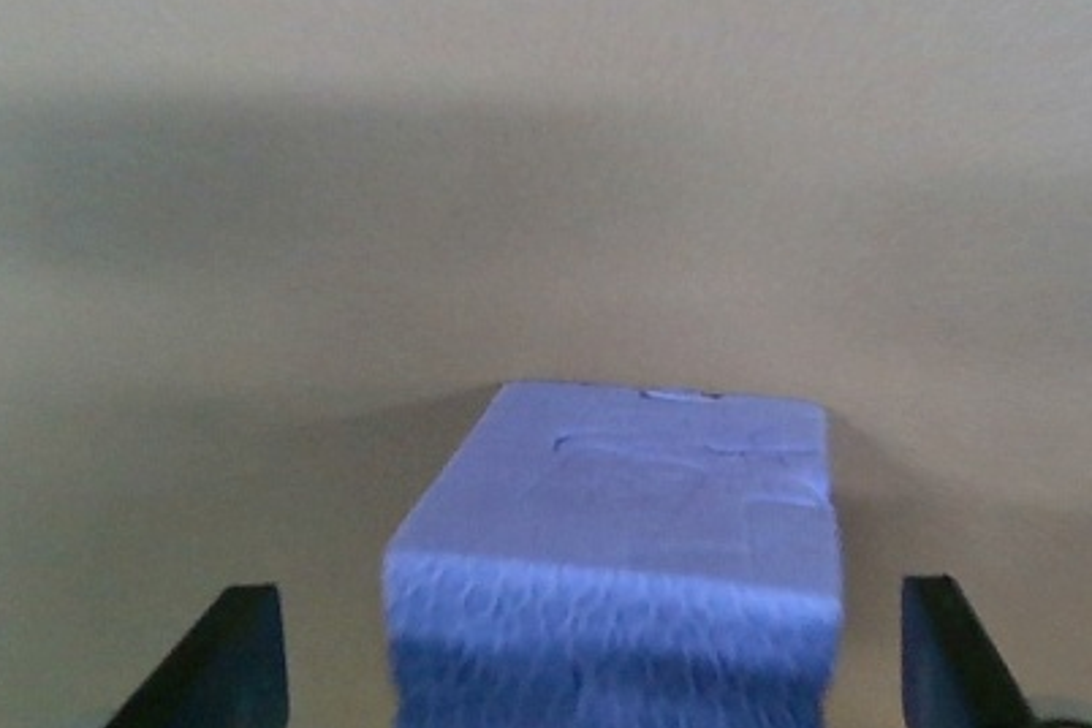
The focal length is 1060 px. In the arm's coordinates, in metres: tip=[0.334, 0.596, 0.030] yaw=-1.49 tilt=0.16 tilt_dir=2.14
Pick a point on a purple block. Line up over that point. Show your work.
Purple block: pixel (615, 574)
Going straight down, the gripper lands at: (597, 593)
Error right in the picture: about 0.007 m
Error up in the picture: about 0.017 m
Picture right, in the arm's axes = (cos(yaw), sin(yaw)) = (cos(-1.49), sin(-1.49)) = (0.081, -0.997)
Picture up, in the arm's axes = (-sin(yaw), cos(yaw)) = (0.997, 0.081)
Move = error right * picture right + error up * picture up = 0.007 * (0.081, -0.997) + 0.017 * (0.997, 0.081) = (0.018, -0.006) m
Goal = tip + move = (0.334, 0.596) + (0.018, -0.006) = (0.352, 0.590) m
Length of the move = sqrt(0.018^2 + (-0.006)^2) = 0.019 m
Already lined up (within 0.02 m)? 0.019 < 0.02, so yes
